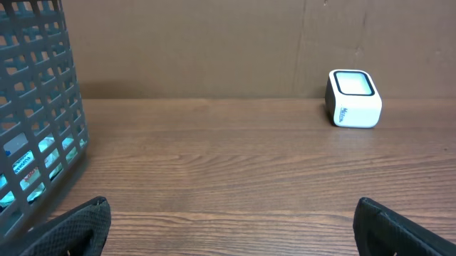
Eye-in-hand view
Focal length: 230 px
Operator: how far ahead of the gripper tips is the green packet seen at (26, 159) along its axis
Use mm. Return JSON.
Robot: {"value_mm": 137}
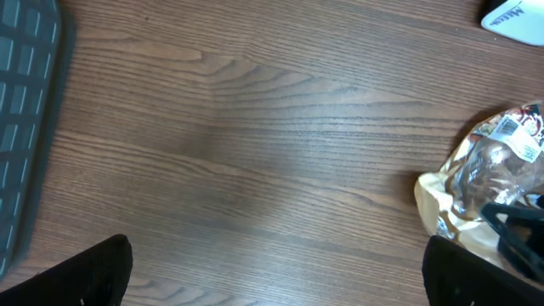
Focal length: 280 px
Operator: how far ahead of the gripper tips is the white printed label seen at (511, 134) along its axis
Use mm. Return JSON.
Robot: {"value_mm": 223}
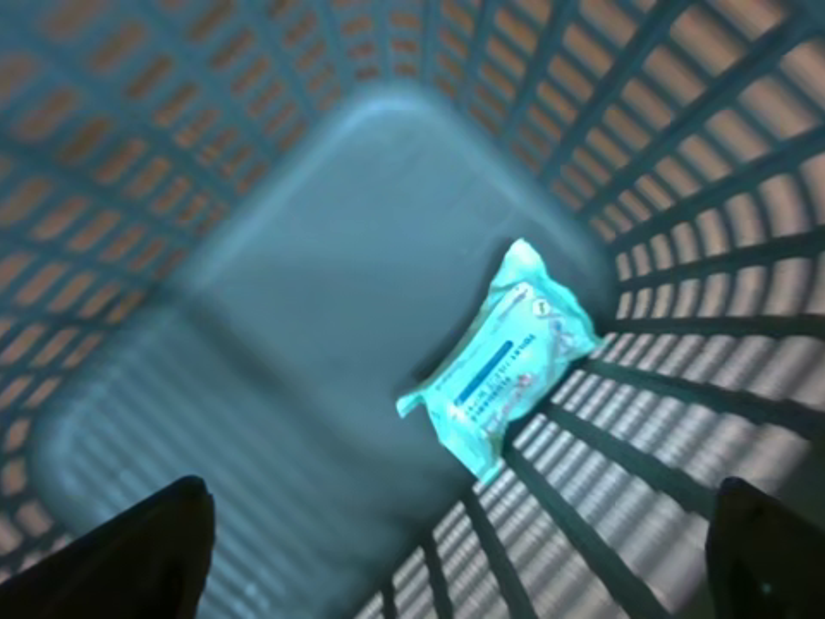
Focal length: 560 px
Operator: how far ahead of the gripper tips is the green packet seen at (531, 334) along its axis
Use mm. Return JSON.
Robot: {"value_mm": 224}
